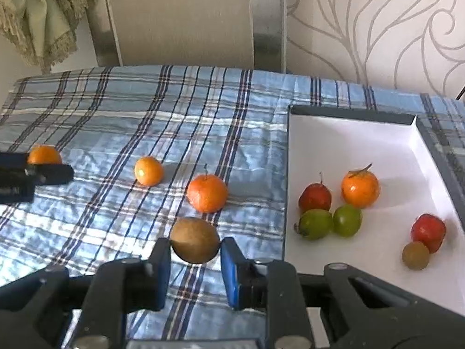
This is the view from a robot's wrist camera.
Which is the more faraway one, the tray at (438,174) or the small brown fruit at (195,239)?
the tray
Between the smaller orange fruit at (148,170) and the tray at (438,174), what's the distance?
approximately 31.2 centimeters
Does the stemmed mandarin at (207,193) stretch wider than 8.1 centimeters? Return a boolean.
false
Which is the more faraway one, the orange mandarin at (360,188) or the smaller orange fruit at (148,170)?
the smaller orange fruit
